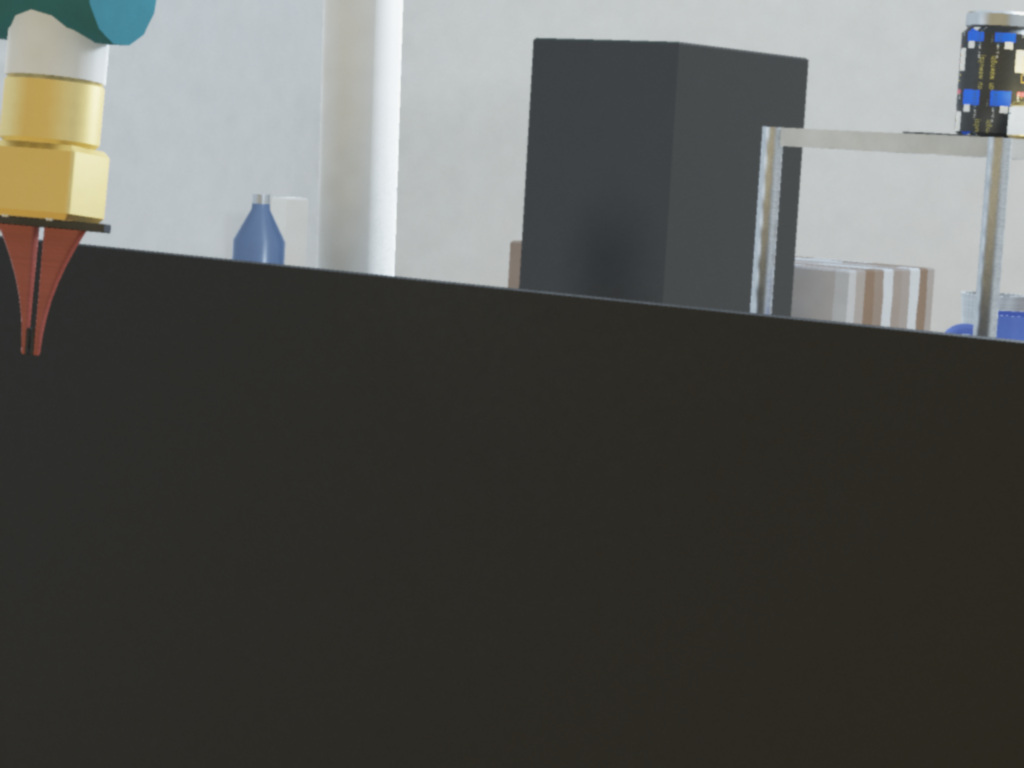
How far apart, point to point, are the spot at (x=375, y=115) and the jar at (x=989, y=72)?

Approximately 58cm

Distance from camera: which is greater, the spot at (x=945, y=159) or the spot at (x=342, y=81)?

The spot at (x=945, y=159)

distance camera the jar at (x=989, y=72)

Approximately 214cm

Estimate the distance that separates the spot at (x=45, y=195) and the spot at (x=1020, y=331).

Approximately 93cm

